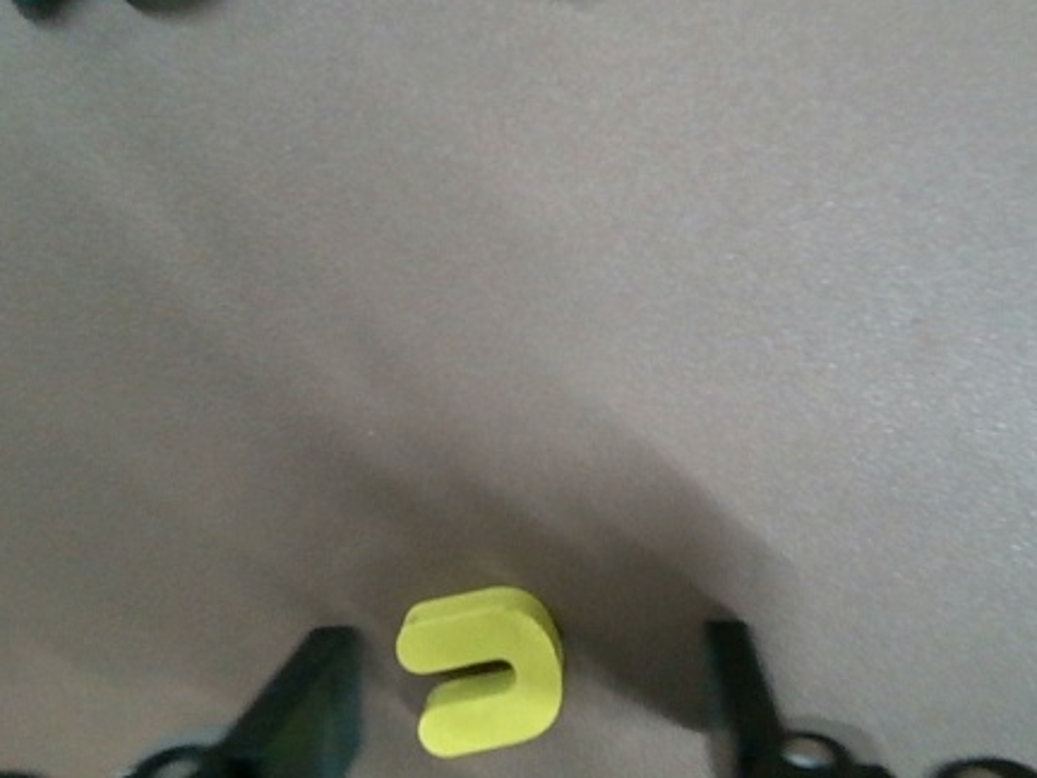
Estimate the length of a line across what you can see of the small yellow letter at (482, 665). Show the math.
Actual size: about 2.5 cm
Edges: (468, 594), (500, 747)
Apparent size = sqrt((500 - 468)^2 + (747 - 594)^2) = 156 px
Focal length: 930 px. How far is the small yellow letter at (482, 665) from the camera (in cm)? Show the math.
Depth = focal length * actual size / apparent size = 930 * 2.5 / 156 = 14.9 cm
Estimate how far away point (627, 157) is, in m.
0.139
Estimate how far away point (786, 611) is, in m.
0.152
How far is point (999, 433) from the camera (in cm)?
14.8
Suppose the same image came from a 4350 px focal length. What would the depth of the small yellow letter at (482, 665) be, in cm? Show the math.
Depth = focal length * actual size / apparent size = 4350 * 2.5 / 156 = 69.7 cm
